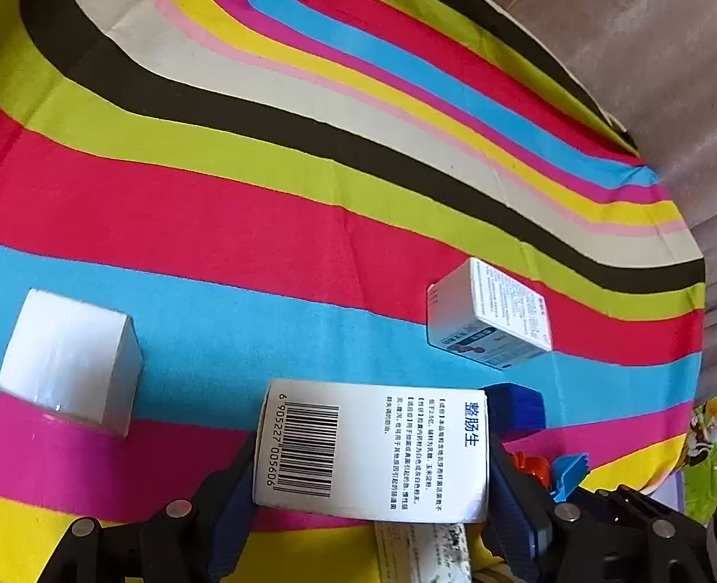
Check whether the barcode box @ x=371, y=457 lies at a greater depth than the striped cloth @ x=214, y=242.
nope

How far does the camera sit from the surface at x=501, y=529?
approximately 3.0 in

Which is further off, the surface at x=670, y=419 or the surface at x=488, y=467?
the surface at x=670, y=419

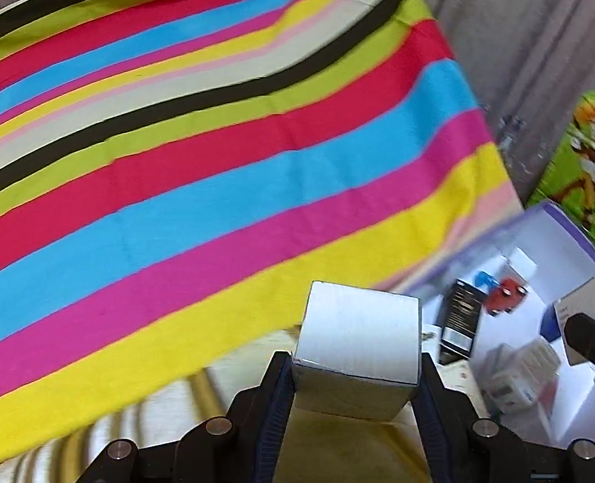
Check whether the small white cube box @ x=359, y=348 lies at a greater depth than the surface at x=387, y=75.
nope

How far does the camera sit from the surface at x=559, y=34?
approximately 23.5 in

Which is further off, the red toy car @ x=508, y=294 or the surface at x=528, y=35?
the surface at x=528, y=35

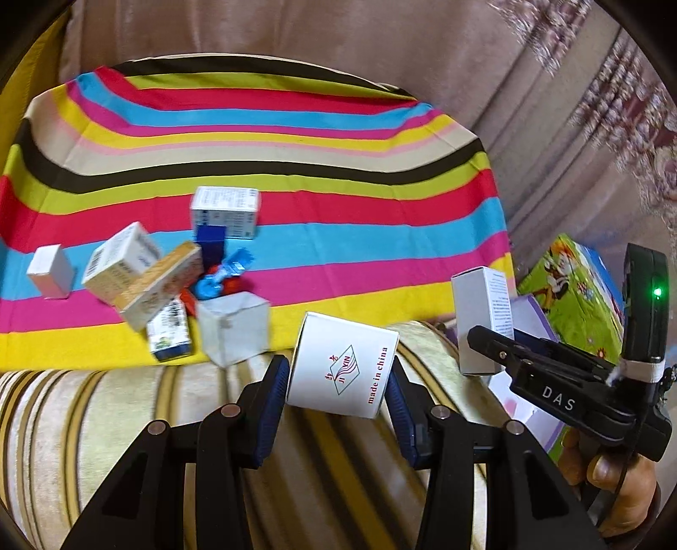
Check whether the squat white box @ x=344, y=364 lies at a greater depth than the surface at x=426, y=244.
nope

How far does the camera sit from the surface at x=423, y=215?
approximately 15.9 in

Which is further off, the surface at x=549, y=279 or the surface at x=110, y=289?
the surface at x=549, y=279

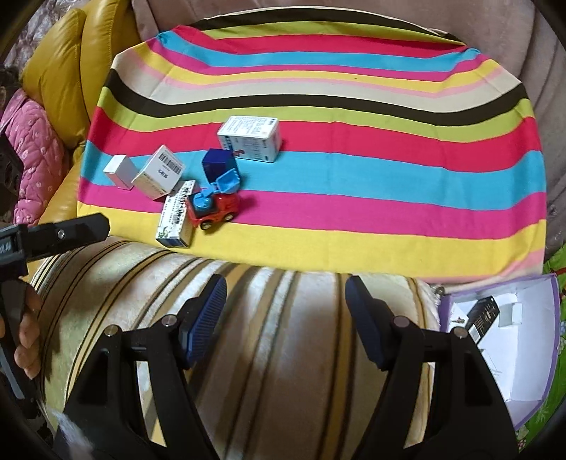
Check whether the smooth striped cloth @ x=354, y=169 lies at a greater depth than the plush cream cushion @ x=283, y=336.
yep

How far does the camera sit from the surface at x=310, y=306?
approximately 5.1 in

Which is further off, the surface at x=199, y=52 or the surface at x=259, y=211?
the surface at x=199, y=52

